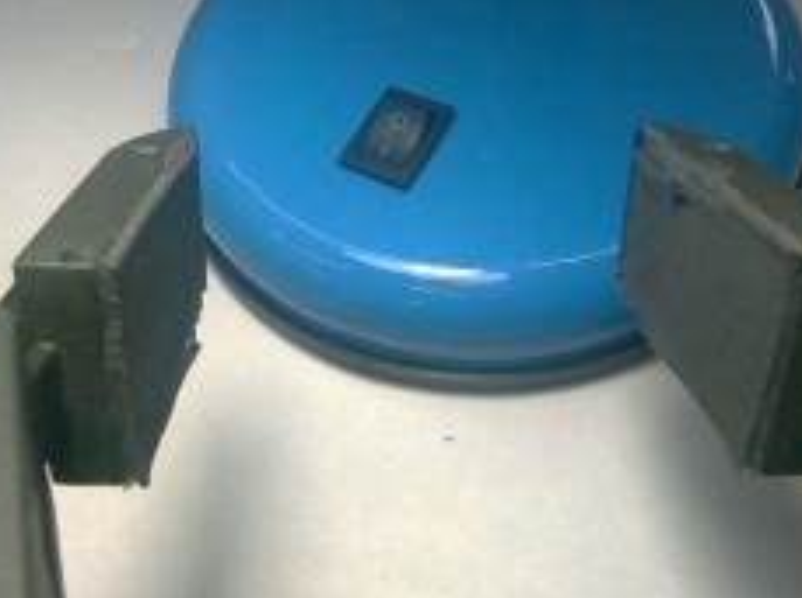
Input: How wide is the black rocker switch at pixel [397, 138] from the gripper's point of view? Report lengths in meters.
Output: The black rocker switch at pixel [397, 138]: about 0.015m.
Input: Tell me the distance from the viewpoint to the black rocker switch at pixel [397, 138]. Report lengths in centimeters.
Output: The depth is 14.6cm.
